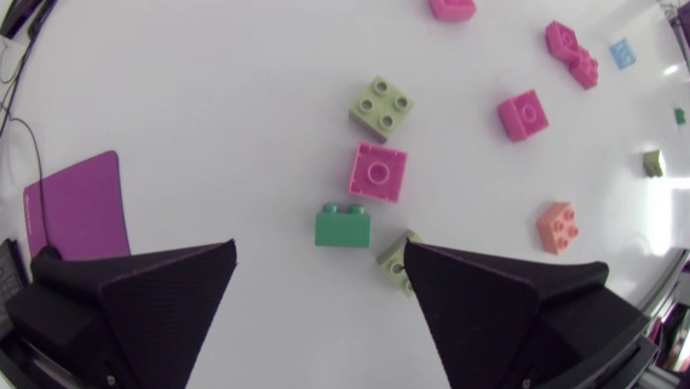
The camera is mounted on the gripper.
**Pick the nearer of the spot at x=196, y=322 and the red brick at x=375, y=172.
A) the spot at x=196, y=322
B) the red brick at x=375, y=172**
A

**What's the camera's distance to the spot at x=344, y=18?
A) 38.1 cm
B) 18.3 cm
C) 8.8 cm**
B

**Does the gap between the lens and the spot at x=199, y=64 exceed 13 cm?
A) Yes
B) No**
A

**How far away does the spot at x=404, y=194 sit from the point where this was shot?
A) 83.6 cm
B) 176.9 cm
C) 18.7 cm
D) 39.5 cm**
C

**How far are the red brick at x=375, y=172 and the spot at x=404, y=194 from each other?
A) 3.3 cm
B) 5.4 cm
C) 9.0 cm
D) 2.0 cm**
A

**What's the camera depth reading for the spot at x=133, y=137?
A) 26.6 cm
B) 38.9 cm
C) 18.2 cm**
C

